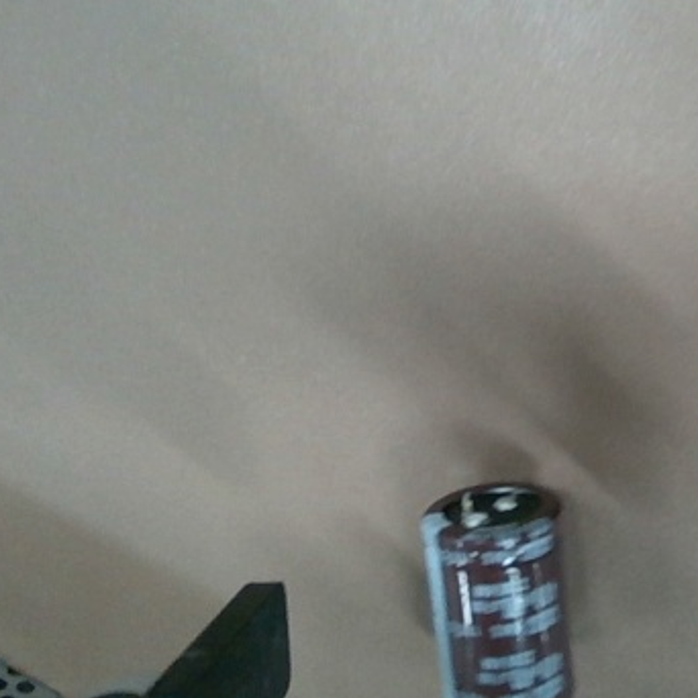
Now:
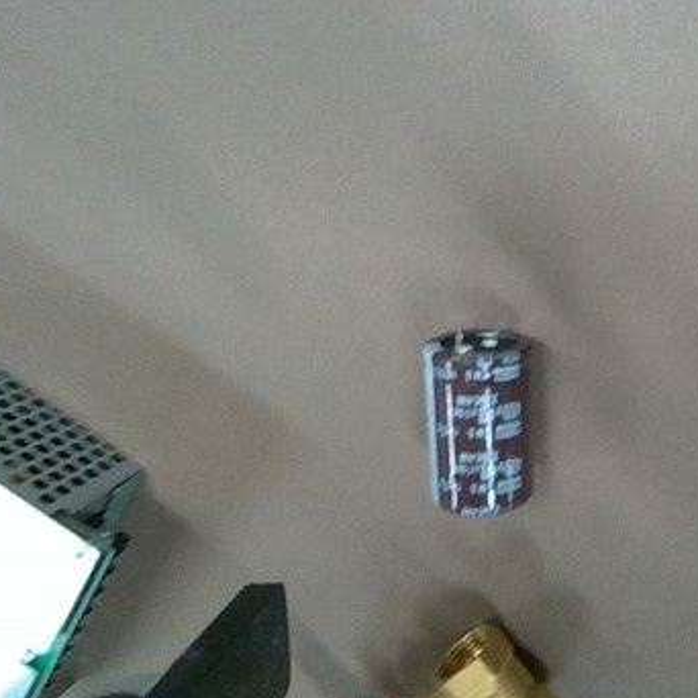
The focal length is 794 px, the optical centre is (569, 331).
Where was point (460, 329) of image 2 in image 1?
[465, 488]
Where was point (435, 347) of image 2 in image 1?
[439, 522]
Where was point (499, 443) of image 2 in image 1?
[532, 639]
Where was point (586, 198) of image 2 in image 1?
[611, 313]
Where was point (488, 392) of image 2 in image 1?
[516, 577]
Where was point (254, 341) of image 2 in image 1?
[199, 522]
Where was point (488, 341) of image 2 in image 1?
[503, 502]
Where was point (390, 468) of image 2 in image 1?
[385, 665]
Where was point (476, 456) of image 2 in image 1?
[504, 660]
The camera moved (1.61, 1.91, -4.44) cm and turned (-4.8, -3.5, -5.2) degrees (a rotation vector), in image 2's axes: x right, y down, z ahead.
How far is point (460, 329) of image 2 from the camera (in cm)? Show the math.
In image 1: (465, 488)
Lens distortion: small
Without the rotation = (465, 488) rotated by (4.8, 3.5, 5.2) degrees = (504, 411)
Shift in y = 411 - 329 = 82 px
Pixels from centre = 411 - 331 = 80 px
Depth = (focal length · move down - pixels from centre · move ahead) / shift = (794 · 1.91 - 80 · (-4.44)) / 82 = (1516.54 - (-355.2)) / 82 = 1871.74 / 82 = 22.8 cm
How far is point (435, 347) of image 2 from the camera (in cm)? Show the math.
In image 1: (439, 522)
Lens distortion: small
Without the rotation = (439, 522) rotated by (4.8, 3.5, 5.2) degrees = (477, 442)
Shift in y = 442 - 347 = 95 px
Pixels from centre = 442 - 331 = 111 px
Depth = (focal length · move down - pixels from centre · move ahead) / shift = (794 · 1.91 - 111 · (-4.44)) / 95 = (1516.54 - (-492.84)) / 95 = 2009.38 / 95 = 21.2 cm
